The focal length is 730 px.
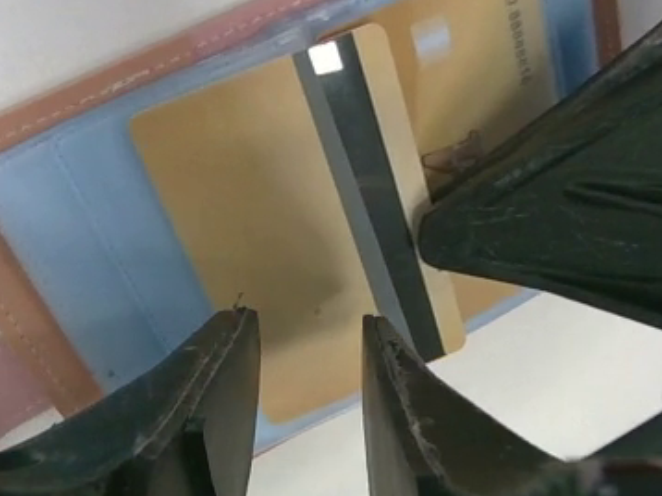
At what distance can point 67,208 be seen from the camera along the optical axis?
137 mm

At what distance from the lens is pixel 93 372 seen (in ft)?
0.50

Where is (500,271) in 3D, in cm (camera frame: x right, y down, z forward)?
(3.6, 0.5, 15.4)

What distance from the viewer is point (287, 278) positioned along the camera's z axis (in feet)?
0.53

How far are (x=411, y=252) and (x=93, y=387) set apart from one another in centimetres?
7.7

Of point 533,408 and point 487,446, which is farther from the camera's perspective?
point 533,408

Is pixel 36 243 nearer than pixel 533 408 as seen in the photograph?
Yes

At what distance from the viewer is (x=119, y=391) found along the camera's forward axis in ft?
0.32

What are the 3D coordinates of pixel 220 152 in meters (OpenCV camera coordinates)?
(-0.022, -0.019, 0.145)

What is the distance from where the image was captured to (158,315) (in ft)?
0.50

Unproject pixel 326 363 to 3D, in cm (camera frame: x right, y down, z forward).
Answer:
(-0.1, 2.8, 17.7)

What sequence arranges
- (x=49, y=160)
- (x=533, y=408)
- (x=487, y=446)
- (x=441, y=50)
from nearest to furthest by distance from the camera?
(x=487, y=446) → (x=49, y=160) → (x=441, y=50) → (x=533, y=408)

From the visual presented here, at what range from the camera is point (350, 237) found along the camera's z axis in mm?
164

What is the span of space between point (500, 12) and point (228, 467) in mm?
110

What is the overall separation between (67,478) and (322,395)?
0.385 feet

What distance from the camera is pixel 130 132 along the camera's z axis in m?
0.14

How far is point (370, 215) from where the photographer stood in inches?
6.37

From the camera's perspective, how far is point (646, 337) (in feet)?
0.78

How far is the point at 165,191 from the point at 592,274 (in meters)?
0.09

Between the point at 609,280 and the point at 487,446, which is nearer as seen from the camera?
the point at 487,446

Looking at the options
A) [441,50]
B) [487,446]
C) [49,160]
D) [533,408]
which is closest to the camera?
[487,446]

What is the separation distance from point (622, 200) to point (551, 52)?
0.150ft

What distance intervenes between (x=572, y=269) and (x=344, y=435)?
0.08 m
